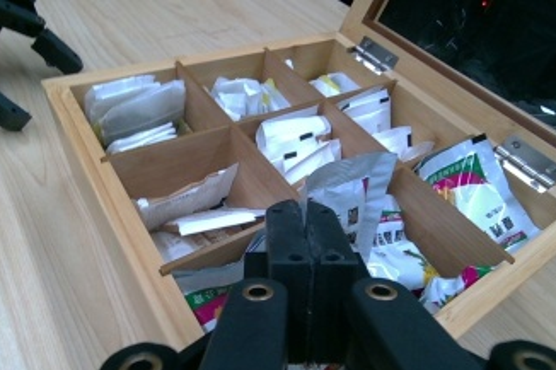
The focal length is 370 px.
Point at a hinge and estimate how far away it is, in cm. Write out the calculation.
Position in the image: (522, 159)
Edge pixels: (518, 178), (536, 151)
Apparent size = √((536 - 518)² + (178 - 151)²) = 32 px
Real size ≈ 2.0 cm
Distance from the camera = focal length · real size / apparent size = 370 · 2.0 / 32 = 23.1 cm
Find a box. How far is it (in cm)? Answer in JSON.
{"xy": [449, 109], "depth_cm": 25.4}
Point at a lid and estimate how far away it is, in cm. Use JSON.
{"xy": [485, 52], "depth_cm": 179.6}
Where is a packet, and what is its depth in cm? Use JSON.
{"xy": [463, 171], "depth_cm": 22.5}
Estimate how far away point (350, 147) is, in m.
0.231
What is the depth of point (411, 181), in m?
0.202
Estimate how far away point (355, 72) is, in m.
0.295
